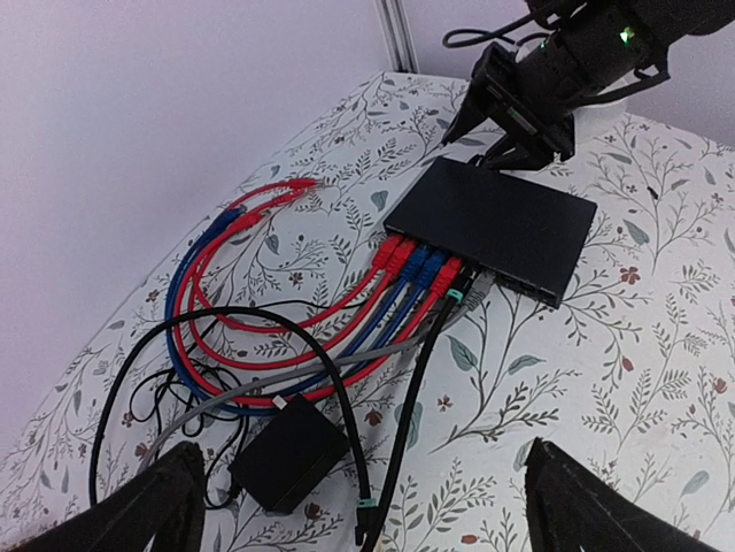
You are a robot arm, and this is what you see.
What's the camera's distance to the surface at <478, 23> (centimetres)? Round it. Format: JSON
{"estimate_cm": 49}
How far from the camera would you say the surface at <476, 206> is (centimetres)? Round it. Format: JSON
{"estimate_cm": 31}
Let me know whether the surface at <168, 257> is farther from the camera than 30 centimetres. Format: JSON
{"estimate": true}
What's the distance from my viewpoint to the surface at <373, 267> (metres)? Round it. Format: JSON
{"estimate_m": 0.32}
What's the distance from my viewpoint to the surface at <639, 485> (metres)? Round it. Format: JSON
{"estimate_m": 0.18}
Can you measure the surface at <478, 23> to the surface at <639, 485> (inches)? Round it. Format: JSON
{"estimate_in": 23}
